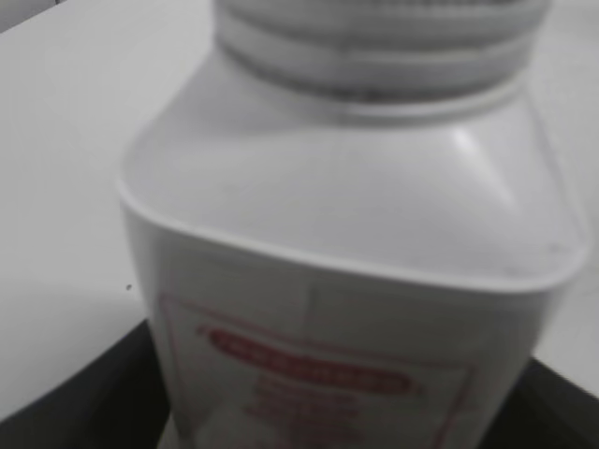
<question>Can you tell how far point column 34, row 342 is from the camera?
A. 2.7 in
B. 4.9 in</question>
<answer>B</answer>
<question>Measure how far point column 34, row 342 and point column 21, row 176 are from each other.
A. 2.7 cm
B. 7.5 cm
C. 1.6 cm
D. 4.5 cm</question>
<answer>B</answer>
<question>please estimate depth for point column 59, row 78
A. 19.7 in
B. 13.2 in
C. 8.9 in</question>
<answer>C</answer>
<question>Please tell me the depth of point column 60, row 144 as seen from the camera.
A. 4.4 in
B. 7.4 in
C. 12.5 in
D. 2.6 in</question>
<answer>B</answer>
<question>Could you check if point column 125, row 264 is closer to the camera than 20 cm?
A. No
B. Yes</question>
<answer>B</answer>
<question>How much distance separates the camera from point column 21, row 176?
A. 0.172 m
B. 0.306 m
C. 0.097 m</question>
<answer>A</answer>
